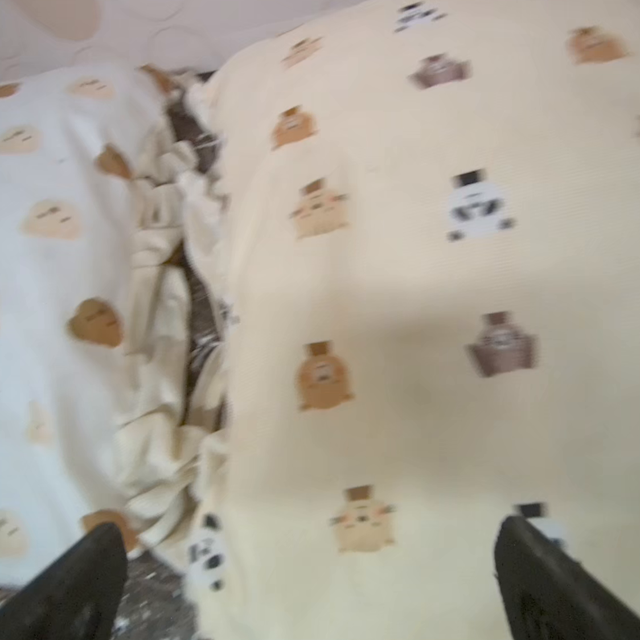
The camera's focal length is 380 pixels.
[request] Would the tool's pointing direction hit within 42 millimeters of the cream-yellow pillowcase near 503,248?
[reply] No
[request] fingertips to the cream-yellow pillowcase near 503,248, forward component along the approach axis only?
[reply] About 116 millimeters
